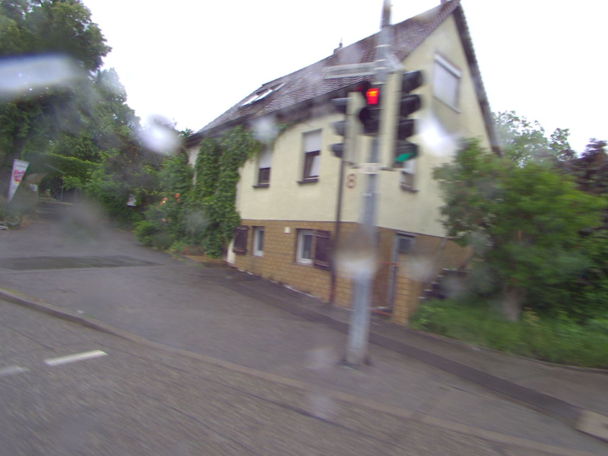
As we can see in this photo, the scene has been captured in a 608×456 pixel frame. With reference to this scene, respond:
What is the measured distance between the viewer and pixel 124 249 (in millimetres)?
12303

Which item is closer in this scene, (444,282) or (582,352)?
(582,352)

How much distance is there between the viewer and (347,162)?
439 centimetres

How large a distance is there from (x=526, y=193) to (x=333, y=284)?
4049 mm

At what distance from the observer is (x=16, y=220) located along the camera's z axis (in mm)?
15686

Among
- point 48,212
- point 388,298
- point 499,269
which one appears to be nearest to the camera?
point 499,269

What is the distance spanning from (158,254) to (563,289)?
1100 cm

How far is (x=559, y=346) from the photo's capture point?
5629 mm

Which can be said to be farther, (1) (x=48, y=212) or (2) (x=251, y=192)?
(1) (x=48, y=212)

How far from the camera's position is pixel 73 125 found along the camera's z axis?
20.7 metres

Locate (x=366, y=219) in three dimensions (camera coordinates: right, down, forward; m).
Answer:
(0.73, -0.09, 4.31)

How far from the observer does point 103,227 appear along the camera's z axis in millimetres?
19768

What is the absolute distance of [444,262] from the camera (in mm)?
10094

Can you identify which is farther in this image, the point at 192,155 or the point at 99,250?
the point at 192,155

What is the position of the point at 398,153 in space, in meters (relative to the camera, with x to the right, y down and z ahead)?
(1.07, -0.81, 4.20)

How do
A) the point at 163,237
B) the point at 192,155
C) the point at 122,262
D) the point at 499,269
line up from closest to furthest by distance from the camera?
the point at 499,269 < the point at 122,262 < the point at 163,237 < the point at 192,155

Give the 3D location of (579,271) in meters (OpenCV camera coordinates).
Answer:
(5.34, 0.80, 6.94)

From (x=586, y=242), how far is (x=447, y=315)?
274cm

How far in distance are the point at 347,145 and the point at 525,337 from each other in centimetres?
472

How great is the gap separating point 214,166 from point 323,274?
20.6ft

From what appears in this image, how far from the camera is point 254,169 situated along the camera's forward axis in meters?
10.9

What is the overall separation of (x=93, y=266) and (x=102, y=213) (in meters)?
13.5

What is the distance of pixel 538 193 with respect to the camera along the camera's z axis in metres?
5.77
